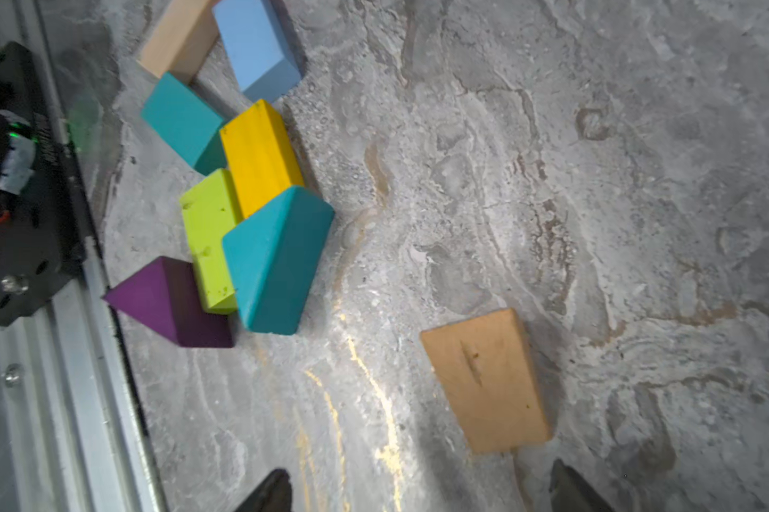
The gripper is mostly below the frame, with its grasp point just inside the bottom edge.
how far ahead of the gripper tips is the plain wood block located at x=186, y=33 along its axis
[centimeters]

17.6

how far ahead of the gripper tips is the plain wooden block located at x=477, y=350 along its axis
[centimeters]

3.3

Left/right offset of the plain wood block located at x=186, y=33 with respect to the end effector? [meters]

0.136 left

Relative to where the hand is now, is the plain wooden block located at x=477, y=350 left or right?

right

